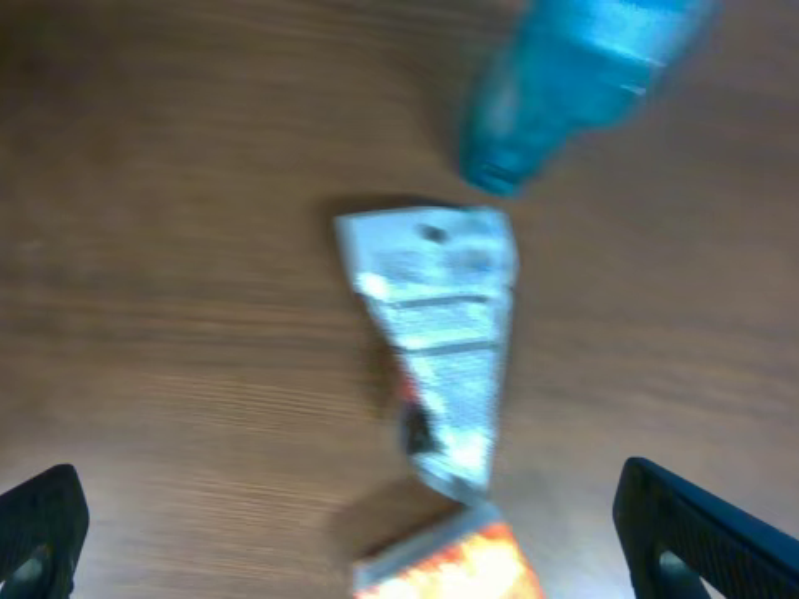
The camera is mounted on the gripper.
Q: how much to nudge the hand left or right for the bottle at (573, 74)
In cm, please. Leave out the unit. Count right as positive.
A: 6.0
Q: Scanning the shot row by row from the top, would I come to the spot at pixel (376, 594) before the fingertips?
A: no
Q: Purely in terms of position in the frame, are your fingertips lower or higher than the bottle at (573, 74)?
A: lower
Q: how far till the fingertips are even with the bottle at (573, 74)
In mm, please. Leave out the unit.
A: 86
